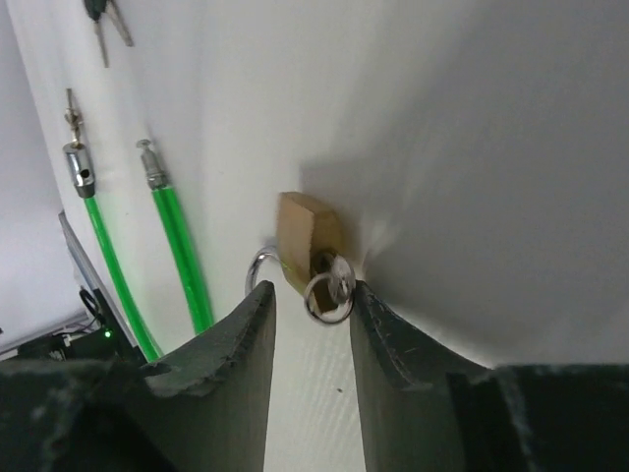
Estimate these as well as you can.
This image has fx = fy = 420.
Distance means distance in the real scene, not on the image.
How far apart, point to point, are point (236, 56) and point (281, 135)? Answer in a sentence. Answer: As the crow flies, point (236, 56) to point (281, 135) is 3.8 centimetres.
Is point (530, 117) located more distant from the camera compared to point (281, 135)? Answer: No
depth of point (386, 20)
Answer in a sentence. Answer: The estimated depth of point (386, 20) from the camera is 10.6 centimetres.
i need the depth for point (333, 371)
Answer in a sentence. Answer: In this image, the depth of point (333, 371) is roughly 18.4 centimetres.
